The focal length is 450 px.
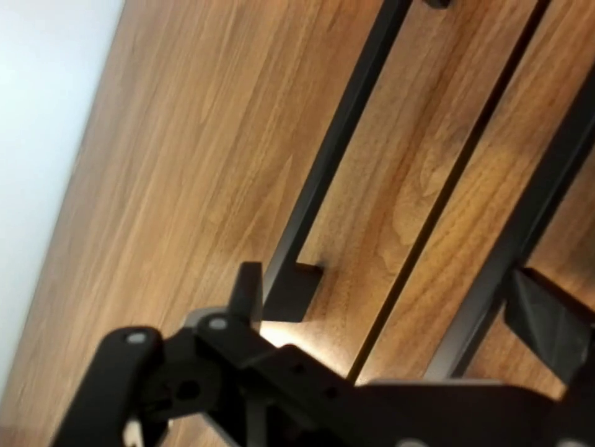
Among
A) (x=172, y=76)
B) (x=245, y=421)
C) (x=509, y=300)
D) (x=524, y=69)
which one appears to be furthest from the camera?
(x=172, y=76)

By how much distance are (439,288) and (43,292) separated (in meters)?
0.665

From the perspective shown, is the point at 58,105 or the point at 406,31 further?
the point at 58,105

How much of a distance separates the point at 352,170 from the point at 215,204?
0.142 metres

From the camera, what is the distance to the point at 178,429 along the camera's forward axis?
1.140 feet

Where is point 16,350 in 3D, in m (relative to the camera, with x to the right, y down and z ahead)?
(-0.467, 0.211, 0.754)

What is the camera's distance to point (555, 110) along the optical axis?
184mm

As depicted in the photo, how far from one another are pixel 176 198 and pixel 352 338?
0.787 feet

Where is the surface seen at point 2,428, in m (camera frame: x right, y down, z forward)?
(-0.480, 0.334, 0.739)

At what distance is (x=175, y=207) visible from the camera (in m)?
0.412

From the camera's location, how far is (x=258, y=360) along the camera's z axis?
94mm

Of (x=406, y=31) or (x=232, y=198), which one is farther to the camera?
(x=232, y=198)

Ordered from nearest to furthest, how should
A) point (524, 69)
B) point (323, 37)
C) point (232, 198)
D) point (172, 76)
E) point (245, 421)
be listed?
point (245, 421), point (524, 69), point (323, 37), point (232, 198), point (172, 76)

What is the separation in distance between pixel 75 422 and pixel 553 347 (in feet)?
0.404

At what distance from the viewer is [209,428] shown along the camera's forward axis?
32.1 centimetres

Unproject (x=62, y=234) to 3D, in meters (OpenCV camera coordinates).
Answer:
(-0.346, 0.016, 0.668)

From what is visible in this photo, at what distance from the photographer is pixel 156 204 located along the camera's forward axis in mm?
444

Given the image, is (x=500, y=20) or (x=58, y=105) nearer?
(x=500, y=20)

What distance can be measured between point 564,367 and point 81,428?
0.397 ft

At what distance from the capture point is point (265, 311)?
24.7cm

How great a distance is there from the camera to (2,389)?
77.2 centimetres

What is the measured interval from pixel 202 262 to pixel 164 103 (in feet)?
0.645

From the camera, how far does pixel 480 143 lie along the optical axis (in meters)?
0.205
